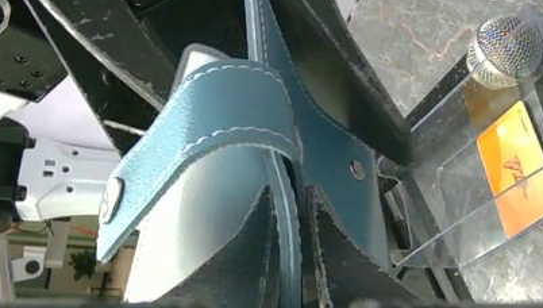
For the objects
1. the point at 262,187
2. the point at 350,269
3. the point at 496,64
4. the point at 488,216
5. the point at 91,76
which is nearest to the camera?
the point at 350,269

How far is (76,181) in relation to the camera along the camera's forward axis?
50.5 centimetres

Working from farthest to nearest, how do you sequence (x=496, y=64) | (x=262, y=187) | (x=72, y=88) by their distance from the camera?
(x=72, y=88) > (x=496, y=64) > (x=262, y=187)

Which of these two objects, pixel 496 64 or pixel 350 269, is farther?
pixel 496 64

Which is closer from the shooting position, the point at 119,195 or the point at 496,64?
the point at 119,195

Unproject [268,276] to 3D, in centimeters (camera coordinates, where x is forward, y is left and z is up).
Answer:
(8.8, 0.0, -1.8)

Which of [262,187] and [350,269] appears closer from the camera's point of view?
[350,269]

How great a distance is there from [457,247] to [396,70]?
0.212m

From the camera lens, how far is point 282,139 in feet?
0.379

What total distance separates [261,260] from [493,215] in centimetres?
39.1

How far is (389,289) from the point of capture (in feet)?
0.265

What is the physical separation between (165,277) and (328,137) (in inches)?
2.68

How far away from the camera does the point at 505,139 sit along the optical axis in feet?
1.422

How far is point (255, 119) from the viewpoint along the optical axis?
11.5 centimetres

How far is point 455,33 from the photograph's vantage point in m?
0.518

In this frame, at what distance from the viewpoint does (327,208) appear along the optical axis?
12.3 centimetres

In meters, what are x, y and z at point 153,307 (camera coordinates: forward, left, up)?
(0.034, 0.007, -0.009)

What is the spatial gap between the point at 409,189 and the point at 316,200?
446 mm

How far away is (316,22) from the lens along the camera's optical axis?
0.167 meters

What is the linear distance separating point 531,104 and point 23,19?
33.4cm

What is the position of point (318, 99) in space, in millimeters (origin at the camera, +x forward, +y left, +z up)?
(172, -14, 16)

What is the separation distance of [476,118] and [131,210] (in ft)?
1.322

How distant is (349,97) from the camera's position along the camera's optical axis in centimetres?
16.7
